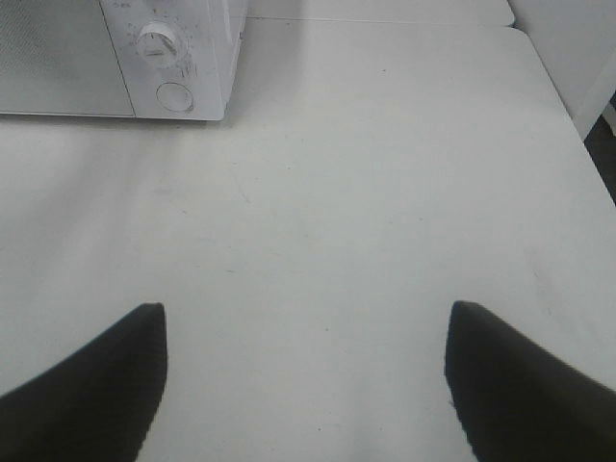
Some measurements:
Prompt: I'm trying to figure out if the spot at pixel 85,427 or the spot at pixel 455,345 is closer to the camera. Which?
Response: the spot at pixel 85,427

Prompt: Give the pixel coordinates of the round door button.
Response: 173,95

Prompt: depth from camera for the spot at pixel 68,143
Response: 514 mm

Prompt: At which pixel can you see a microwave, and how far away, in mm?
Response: 182,38, 440 mm

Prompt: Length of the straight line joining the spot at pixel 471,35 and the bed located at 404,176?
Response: No bed in view, so I can't say.

